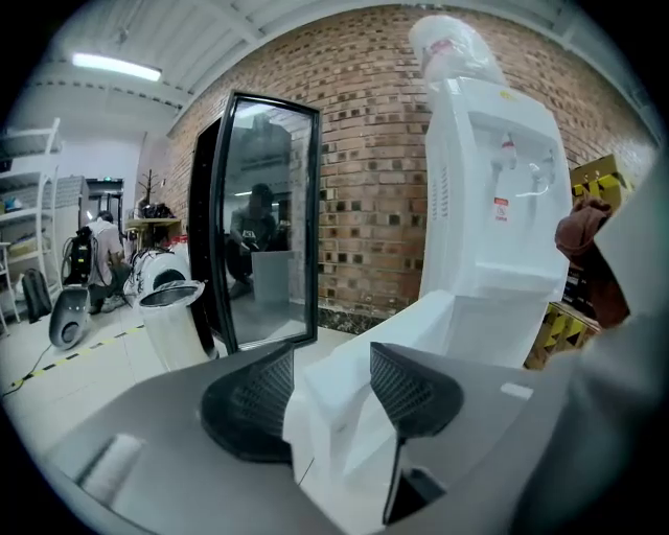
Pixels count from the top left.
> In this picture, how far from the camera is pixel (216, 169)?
37.5 centimeters
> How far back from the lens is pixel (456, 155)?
20.6 centimeters
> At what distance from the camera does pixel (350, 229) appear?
70.2 centimeters
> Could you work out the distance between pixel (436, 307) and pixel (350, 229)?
55.0 centimeters
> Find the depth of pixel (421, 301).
22.4 centimeters
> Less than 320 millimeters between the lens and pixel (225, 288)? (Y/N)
N
